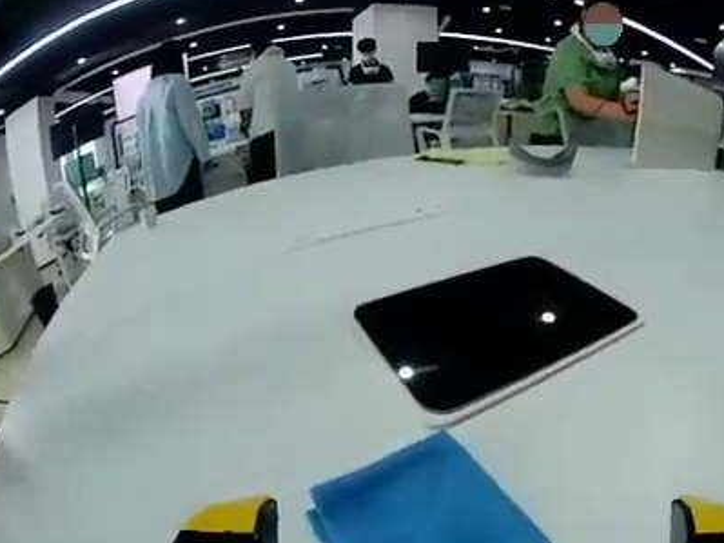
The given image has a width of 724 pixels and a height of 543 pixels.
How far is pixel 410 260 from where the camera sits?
453 mm

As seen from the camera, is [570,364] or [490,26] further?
[490,26]

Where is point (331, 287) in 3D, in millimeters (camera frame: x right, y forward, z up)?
(-34, 420, -17)

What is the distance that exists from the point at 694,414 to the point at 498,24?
6.884 m

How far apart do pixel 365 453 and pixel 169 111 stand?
2276 millimetres

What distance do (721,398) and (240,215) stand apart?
2.694 ft

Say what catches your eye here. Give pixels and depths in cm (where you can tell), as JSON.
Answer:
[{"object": "white tabletop", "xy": [187, 364], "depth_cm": 33.6}, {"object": "folded blue cleaning cloth", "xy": [432, 542], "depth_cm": 14.6}, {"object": "dark mirror", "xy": [496, 331]}]

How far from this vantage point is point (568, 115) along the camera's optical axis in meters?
1.415

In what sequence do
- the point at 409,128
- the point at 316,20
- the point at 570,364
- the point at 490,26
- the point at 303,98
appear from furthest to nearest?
the point at 316,20 > the point at 490,26 > the point at 409,128 > the point at 303,98 > the point at 570,364

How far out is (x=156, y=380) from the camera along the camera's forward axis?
321mm

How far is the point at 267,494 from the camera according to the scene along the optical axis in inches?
7.84

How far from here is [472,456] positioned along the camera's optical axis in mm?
200

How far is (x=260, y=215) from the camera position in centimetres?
74.6

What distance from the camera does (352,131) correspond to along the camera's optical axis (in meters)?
1.186

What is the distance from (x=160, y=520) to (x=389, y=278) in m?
0.322

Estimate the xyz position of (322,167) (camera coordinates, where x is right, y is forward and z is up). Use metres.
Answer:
(-0.135, 1.178, 0.323)

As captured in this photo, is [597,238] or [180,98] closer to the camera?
[597,238]

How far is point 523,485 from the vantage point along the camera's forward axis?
0.570 feet
